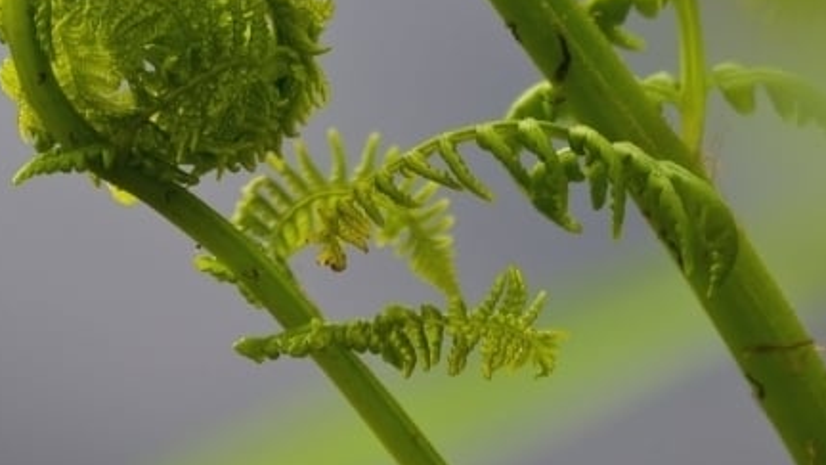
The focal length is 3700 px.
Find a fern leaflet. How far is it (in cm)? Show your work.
Position in the image: (601, 182)
Opposite edges: (421, 144), (735, 232)
Span in pixels = sqrt((735 - 421)^2 + (232 - 144)^2) = 326 px
Physical span: about 3.2 cm
Depth = focal length * physical span / span in pixels = 3700 * 3.2 / 326 = 36.3 cm
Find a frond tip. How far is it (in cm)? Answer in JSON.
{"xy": [157, 25], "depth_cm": 36.6}
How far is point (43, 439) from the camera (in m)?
0.443
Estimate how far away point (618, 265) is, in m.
0.448
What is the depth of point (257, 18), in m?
0.370
